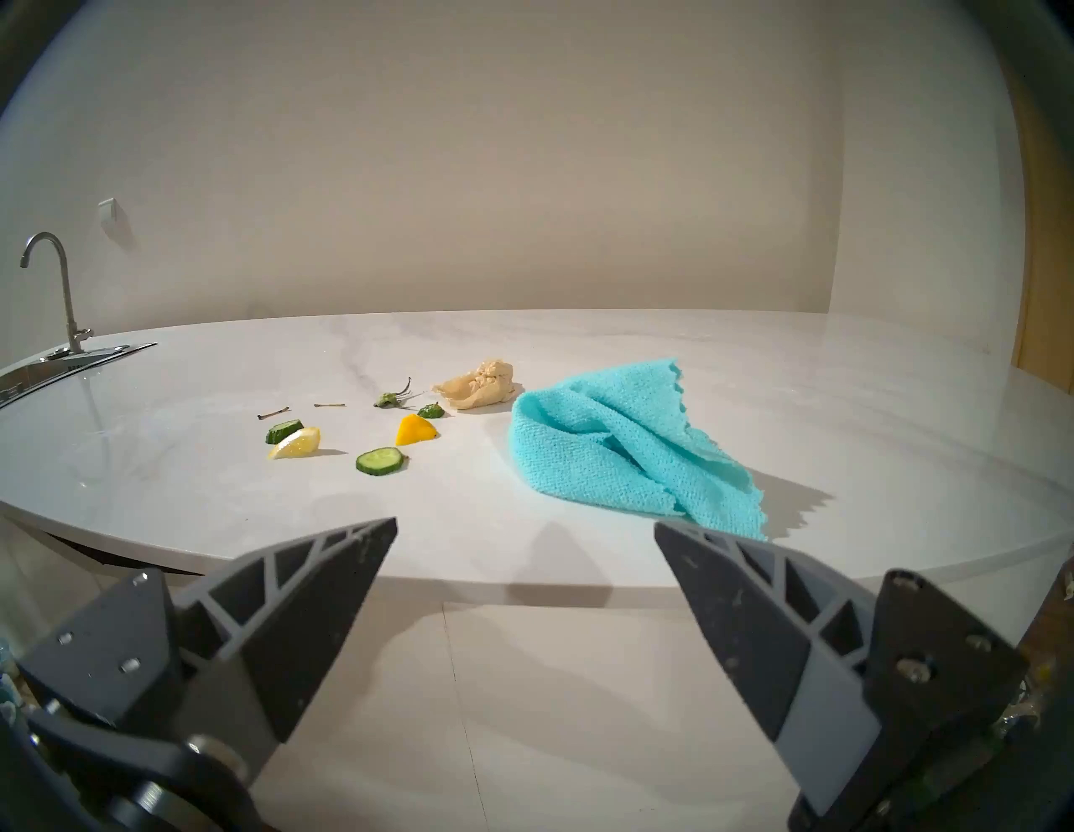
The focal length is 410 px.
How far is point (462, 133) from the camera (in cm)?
95.7
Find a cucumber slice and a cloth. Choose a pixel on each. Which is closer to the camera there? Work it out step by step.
Cucumber slice: at (382, 460), depth ≈ 24.8 cm
Cloth: at (606, 437), depth ≈ 21.5 cm
Compare the depths: 21.5 < 24.8
Closer: cloth
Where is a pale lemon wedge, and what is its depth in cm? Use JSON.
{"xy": [303, 440], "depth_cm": 26.0}
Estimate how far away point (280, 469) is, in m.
0.245
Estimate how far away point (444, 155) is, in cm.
97.6
